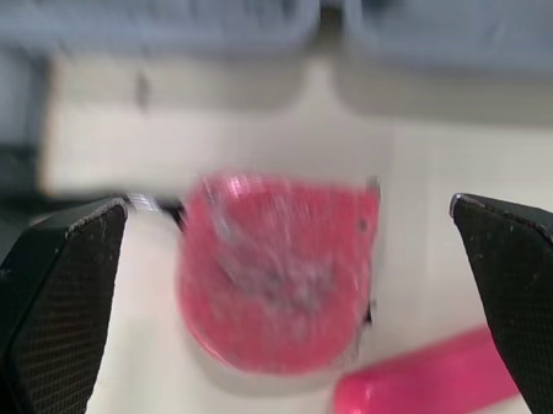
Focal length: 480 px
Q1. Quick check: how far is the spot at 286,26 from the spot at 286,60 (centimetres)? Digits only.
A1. 1.8

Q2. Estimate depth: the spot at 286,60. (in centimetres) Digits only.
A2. 15.8

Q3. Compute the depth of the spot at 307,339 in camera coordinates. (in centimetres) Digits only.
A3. 13.9

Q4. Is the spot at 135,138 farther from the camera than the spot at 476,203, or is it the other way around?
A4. spot at 135,138

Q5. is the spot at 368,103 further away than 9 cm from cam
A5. yep

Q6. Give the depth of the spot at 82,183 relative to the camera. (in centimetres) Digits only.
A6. 14.8

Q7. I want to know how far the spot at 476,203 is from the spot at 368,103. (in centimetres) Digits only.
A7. 7.5

